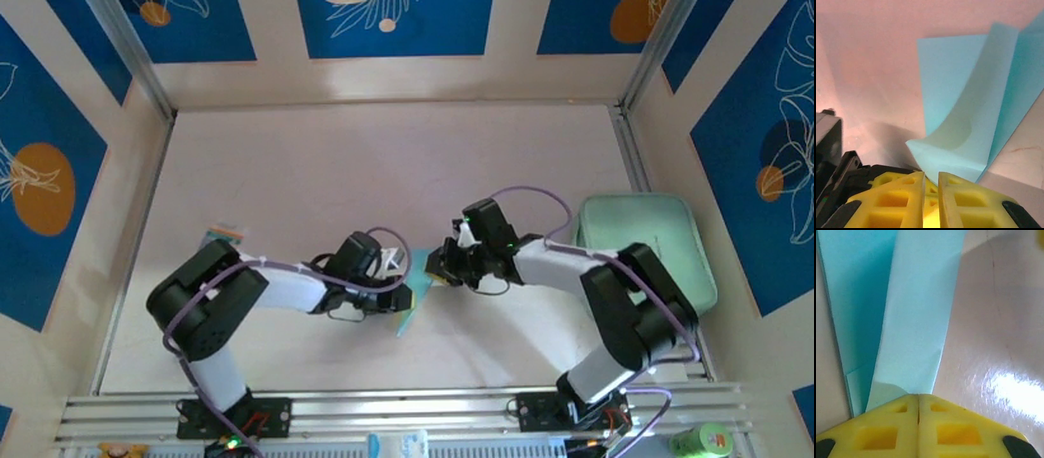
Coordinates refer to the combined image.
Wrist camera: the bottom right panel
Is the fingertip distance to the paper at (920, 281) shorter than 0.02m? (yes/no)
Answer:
No.
